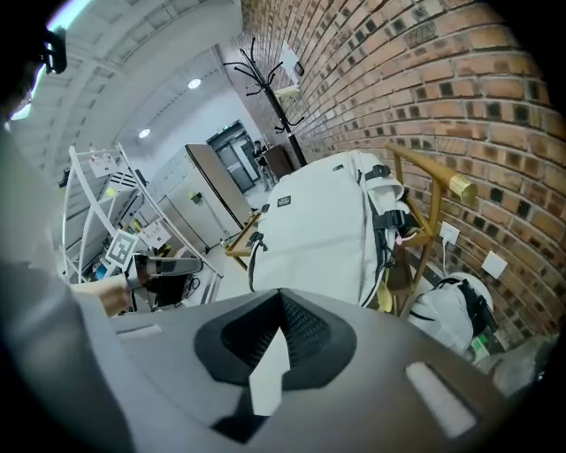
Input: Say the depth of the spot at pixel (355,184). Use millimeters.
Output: 253 millimeters
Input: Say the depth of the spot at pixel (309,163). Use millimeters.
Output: 1812 millimeters
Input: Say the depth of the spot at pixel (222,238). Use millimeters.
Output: 2503 millimeters
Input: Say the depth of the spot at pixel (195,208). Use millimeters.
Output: 2164 millimeters
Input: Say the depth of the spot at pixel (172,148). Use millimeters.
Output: 3760 millimeters
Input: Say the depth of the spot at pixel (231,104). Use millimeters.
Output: 3677 millimeters
